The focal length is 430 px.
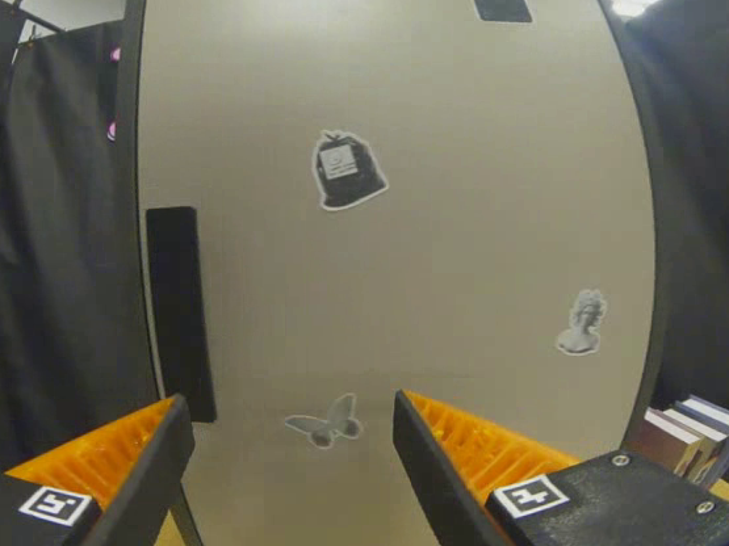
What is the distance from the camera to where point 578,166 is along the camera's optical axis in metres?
0.233

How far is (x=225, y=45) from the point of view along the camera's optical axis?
0.217m

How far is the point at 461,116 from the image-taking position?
0.229 m

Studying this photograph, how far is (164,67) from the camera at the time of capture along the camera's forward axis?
21.6 centimetres

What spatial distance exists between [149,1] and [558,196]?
1.006ft

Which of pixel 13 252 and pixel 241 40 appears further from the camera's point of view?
pixel 13 252

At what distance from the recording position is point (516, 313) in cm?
24.2

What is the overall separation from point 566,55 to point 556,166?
0.291 ft

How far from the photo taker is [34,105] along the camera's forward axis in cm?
79.5

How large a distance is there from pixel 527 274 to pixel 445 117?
4.47 inches

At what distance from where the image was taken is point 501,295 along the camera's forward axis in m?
0.241

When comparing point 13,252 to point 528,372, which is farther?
point 13,252

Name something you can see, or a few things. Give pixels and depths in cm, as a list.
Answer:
- closed cabinet door (390, 226): 23.4 cm

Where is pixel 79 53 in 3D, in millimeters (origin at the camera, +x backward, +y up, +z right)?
(-859, 694, -788)

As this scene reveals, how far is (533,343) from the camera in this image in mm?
244

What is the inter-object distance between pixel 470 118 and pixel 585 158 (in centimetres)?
7.9

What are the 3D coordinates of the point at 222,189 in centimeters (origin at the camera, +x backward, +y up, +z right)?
(-22.7, 5.3, -7.9)
